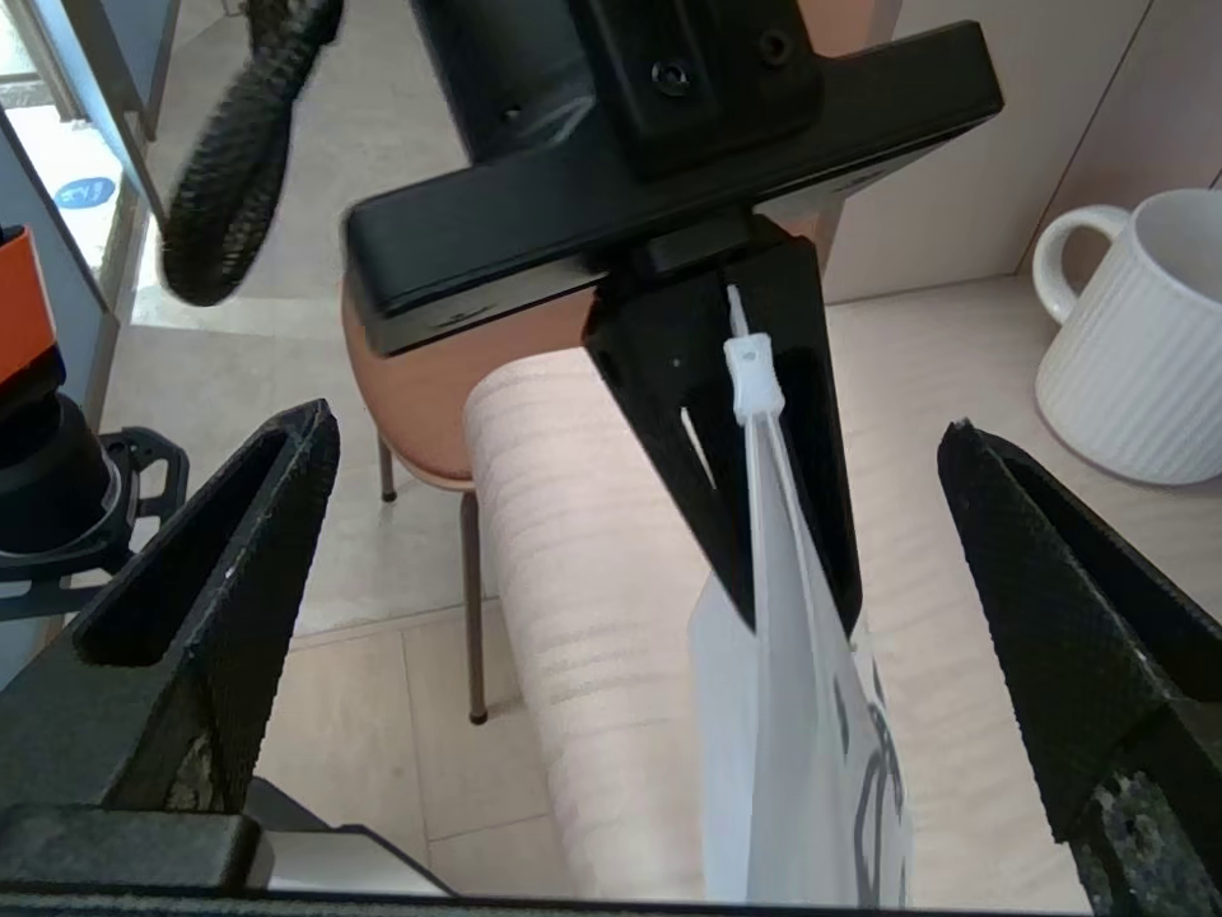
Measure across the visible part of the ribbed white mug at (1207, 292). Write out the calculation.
True size ≈ 11.9 cm
Opposite edges: (1207, 189), (1207, 479)
Apparent size = 479 − 189 = 290 px
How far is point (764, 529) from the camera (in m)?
0.117
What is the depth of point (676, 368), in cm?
13.3
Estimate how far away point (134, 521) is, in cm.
53.0
